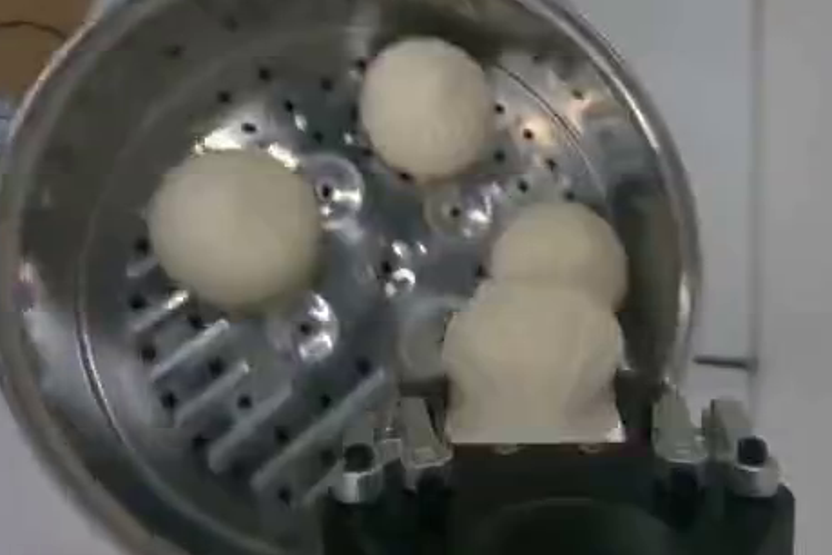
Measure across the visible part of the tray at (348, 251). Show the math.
True size ≈ 29.1 cm
Edges: (1, 387), (629, 73)
Size in the image = √((629 - 1)² + (387 - 73)²) = 702 px
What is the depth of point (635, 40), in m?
0.585
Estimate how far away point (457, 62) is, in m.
0.309
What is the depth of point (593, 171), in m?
0.342
